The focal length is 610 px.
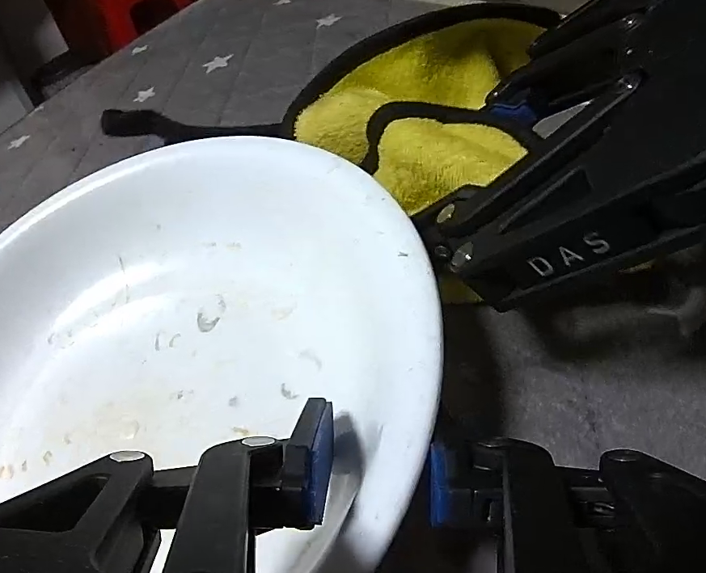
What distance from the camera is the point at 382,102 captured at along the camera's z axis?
0.725ft

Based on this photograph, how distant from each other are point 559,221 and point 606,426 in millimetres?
73

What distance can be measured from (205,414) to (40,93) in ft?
6.300

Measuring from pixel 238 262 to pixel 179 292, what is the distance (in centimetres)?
2.7

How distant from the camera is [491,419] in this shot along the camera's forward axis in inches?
6.81

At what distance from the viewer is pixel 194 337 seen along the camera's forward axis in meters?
0.203

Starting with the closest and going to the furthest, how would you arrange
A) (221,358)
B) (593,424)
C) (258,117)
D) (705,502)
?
(705,502), (593,424), (221,358), (258,117)

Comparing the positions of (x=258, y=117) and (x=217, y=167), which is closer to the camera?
(x=217, y=167)

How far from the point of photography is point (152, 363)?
0.201m

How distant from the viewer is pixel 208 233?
21.6 centimetres

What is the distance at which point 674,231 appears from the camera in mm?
109

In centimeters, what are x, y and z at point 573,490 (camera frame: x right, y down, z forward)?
(3.5, 3.3, 8.8)

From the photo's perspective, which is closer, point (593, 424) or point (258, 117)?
point (593, 424)

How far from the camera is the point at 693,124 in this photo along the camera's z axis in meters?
0.100

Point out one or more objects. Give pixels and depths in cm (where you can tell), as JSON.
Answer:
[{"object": "white shallow bowl", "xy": [167, 305], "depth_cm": 21.4}, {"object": "cloth", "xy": [417, 103]}]

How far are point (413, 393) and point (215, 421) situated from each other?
7.6 cm

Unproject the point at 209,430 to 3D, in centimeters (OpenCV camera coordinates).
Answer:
(-4.3, 4.4, 17.6)

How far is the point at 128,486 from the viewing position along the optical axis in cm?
8.6
